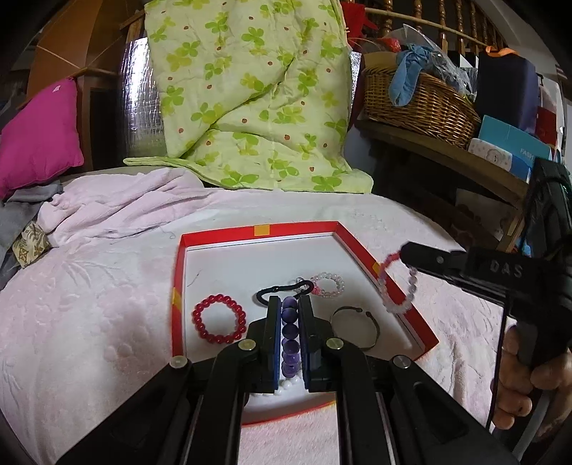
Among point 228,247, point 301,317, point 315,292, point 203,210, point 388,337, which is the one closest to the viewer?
point 301,317

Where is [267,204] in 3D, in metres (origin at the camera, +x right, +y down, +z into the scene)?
(-0.042, -0.095, 0.504)

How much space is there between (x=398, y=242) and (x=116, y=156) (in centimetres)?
104.7

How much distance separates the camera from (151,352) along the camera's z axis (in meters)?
0.177

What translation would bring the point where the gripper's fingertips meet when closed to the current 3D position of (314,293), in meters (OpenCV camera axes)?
(0.037, 0.025, 0.138)

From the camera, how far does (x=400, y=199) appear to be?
0.993 metres

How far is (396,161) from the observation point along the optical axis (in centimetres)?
99.1

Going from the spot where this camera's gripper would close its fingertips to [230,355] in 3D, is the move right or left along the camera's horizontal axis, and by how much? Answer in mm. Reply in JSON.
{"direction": "left", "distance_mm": 20}

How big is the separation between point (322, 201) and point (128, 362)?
533 mm

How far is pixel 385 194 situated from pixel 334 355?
1.187 meters

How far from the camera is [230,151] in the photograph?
0.670m

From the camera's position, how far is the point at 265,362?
0.241 feet

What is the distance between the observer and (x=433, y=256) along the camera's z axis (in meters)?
0.137

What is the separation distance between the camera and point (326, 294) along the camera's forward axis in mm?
271

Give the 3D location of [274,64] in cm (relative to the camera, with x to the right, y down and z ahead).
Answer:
(-4.1, -66.8, 60.7)

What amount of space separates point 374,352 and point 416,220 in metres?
0.482

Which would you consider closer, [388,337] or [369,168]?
[388,337]

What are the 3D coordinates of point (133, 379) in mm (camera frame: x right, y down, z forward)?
(-149, 131, 146)

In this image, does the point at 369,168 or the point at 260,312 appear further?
the point at 369,168

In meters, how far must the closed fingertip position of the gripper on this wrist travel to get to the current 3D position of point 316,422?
0.124

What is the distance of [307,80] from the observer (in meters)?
0.686

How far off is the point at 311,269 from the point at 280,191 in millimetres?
327

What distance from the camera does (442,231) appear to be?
1.742 feet

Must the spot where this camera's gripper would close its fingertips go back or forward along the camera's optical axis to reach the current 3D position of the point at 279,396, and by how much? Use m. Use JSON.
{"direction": "forward", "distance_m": 0.032}

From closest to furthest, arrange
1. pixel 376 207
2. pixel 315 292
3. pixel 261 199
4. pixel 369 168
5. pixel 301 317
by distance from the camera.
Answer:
pixel 301 317
pixel 315 292
pixel 261 199
pixel 376 207
pixel 369 168

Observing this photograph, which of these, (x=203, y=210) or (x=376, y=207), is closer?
(x=203, y=210)

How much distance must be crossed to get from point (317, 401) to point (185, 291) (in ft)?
0.639
